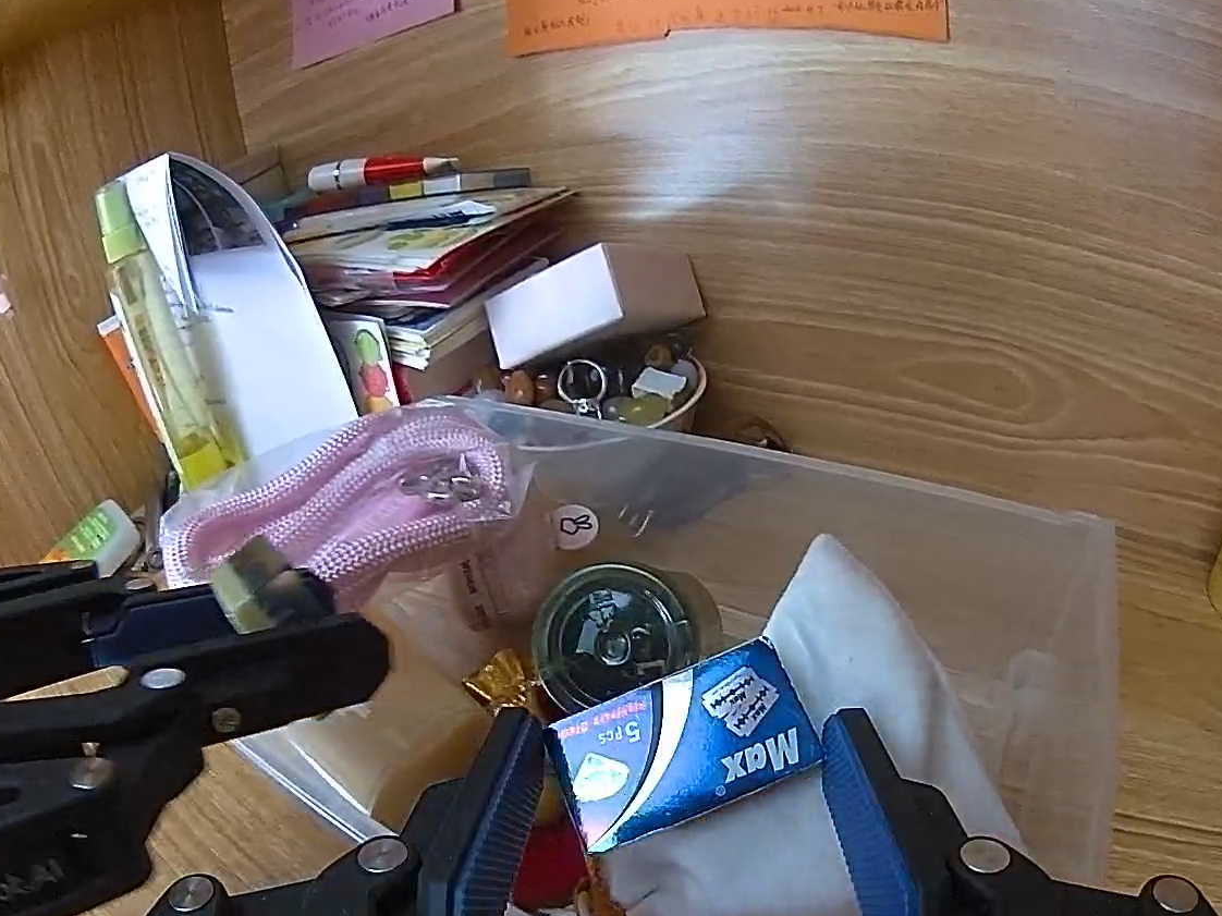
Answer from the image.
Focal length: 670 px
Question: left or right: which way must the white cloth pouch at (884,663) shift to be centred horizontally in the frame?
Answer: left

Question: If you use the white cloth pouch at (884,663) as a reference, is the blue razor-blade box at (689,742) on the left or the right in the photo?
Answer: left

